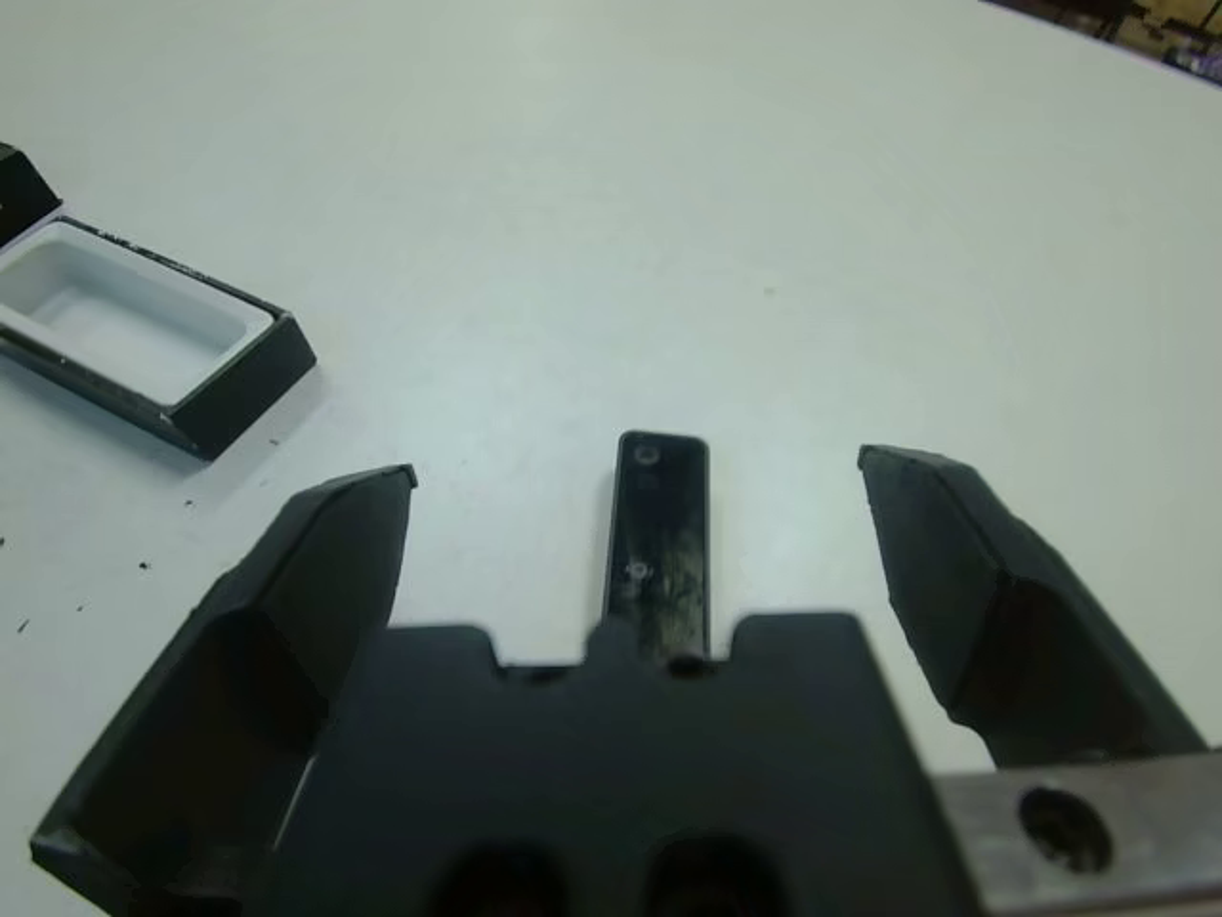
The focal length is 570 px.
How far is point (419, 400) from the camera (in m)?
0.189
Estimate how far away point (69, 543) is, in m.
0.154
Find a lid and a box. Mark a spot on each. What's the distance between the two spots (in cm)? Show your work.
Lid: pixel (27, 199), depth ~ 21.6 cm
Box: pixel (159, 342), depth ~ 18.9 cm
Offset across the image ~ 10.7 cm
Depth offset = 21.6 - 18.9 = 2.7 cm
Straight-line distance = sqrt(offset across the image**2 + depth offset**2) = sqrt(10.7**2 + 2.7**2) = 11.0 cm
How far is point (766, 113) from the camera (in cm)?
31.4
